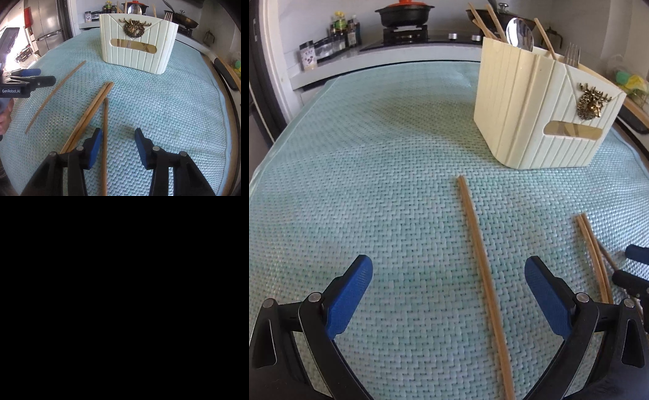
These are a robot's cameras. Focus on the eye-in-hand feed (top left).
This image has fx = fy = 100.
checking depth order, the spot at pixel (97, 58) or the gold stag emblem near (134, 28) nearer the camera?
The closer one is the gold stag emblem near (134, 28).

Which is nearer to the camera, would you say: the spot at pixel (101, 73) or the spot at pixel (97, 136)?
the spot at pixel (97, 136)

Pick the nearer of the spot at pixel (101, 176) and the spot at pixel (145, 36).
The spot at pixel (101, 176) sits closer.

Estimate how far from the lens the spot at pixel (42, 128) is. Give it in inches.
Roughly 4.6in.

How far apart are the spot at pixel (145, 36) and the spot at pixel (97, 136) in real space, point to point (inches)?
approx 7.0in

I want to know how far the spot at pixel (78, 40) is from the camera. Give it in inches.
Depth: 14.7in.

